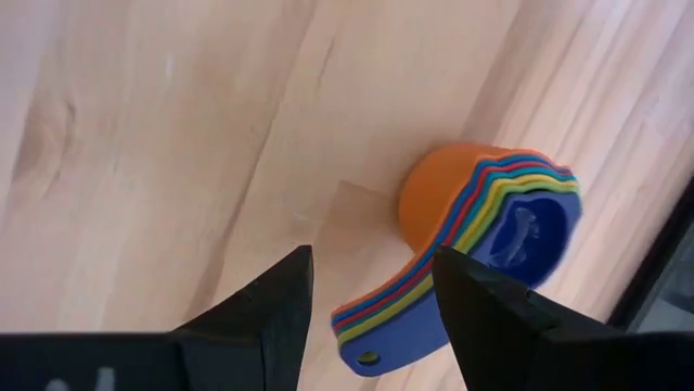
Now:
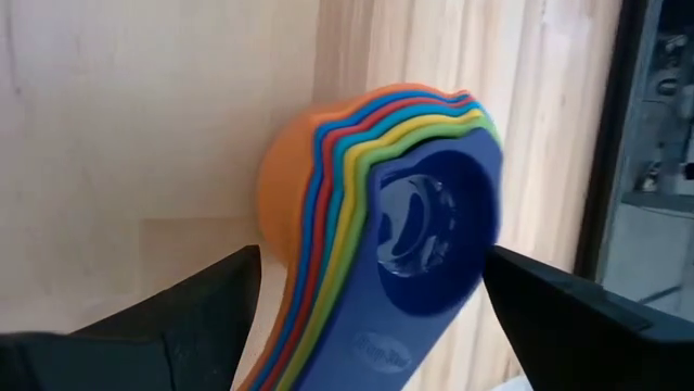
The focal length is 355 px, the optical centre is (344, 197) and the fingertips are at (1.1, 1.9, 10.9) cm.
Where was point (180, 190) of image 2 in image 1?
[367, 169]
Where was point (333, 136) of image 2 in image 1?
[488, 169]
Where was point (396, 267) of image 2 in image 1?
[492, 259]
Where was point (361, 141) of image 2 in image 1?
[503, 177]
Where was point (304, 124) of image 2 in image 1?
[458, 152]
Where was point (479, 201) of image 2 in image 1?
[556, 236]
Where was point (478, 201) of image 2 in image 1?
[555, 235]
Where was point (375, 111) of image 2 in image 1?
[515, 162]
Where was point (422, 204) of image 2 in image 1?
[516, 226]
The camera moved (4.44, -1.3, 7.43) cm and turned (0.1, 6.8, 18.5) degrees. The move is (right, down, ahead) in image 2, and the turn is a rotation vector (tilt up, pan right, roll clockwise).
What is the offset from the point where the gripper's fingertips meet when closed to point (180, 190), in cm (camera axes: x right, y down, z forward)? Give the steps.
Match in image 1: (367, 169)
Lens distortion: small
Corrected for the turn = (367, 169) rotated by (-0.1, -6.8, -18.5) degrees = (316, 170)
Shift in x = 316 - 180 = 136 px
Pixels from centre = 316 - 344 = -28 px
Depth = (focal length * move right - pixels from centre * move ahead) / shift = (355 * 4.44 - (-28) * 7.43) / 136 = (1576.2 - (-208.04)) / 136 = 1784.24 / 136 = 13.1 cm
Right of the camera = (x - centre x) * depth / focal length = (180 - 344) * 13.1 / 355 = -6.1 cm
Down from the camera = (y - centre y) * depth / focal length = (190 - 197) * 13.1 / 355 = -0.3 cm
From the fingertips = (right, down, depth) - fingertips = (-6.1, -0.3, 13.1) - (1.1, 1.9, 10.9) = (-7.2, -2.2, 2.2) cm
Would the fingertips close on that exact spot? no
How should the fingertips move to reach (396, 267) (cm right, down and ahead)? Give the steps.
Match in image 1: (492, 259)
Lens distortion: small
Corrected for the turn = (492, 259) rotated by (-0.1, -6.8, -18.5) degrees = (457, 215)
Shift in x = 457 - 396 = 61 px
Pixels from centre = 457 - 344 = 113 px
Depth = (focal length * move right - pixels from centre * move ahead) / shift = (355 * 4.44 - 113 * 7.43) / 61 = (1576.2 - 839.59) / 61 = 736.61 / 61 = 12.1 cm
Right of the camera = (x - centre x) * depth / focal length = (396 - 344) * 12.1 / 355 = 1.8 cm
Down from the camera = (y - centre y) * depth / focal length = (267 - 197) * 12.1 / 355 = 2.4 cm
From the fingertips = (right, down, depth) - fingertips = (1.8, 2.4, 12.1) - (1.1, 1.9, 10.9) = (0.7, 0.5, 1.2) cm
Would the fingertips close on that exact spot? maybe
